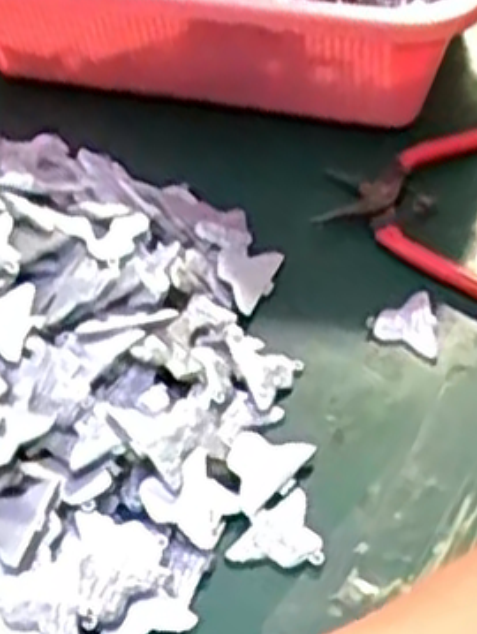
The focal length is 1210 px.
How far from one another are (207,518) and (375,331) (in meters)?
0.113

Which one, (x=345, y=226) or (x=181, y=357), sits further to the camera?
(x=345, y=226)

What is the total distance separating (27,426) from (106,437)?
0.091ft

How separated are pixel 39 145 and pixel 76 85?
2.05 inches

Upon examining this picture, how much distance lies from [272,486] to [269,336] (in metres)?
0.078

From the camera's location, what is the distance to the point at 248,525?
15.72 inches

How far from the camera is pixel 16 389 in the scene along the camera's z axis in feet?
1.349

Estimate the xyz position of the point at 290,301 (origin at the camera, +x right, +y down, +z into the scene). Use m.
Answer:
(0.021, -0.006, 0.483)

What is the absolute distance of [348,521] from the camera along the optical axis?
1.322 ft

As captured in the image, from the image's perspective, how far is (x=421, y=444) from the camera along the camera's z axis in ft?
1.390

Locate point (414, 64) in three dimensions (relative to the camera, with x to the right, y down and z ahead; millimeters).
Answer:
(74, -107, 520)

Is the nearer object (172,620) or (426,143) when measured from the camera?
(172,620)

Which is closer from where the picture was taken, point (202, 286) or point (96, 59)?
point (202, 286)

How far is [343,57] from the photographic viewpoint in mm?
519

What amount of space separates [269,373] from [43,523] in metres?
0.110

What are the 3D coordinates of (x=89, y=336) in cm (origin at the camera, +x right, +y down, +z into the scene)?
(-5.3, 0.7, 42.7)

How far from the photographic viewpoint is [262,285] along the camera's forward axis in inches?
19.10

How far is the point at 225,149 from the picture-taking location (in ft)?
1.839

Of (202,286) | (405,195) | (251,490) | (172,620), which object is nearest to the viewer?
(172,620)

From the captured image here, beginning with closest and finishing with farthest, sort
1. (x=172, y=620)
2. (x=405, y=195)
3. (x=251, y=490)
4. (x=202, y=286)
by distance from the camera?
(x=172, y=620)
(x=251, y=490)
(x=202, y=286)
(x=405, y=195)

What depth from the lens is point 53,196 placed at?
49.8cm

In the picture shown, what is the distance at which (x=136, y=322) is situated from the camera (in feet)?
1.421

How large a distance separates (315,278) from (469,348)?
7.0cm
